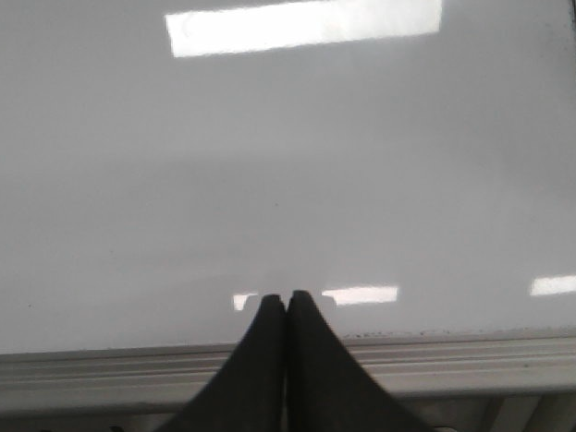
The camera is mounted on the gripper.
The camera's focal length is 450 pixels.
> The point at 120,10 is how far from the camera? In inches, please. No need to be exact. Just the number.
7
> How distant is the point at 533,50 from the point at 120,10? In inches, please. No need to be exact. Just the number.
6
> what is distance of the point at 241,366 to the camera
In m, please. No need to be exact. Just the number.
0.08
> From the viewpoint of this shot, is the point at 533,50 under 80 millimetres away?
Nope
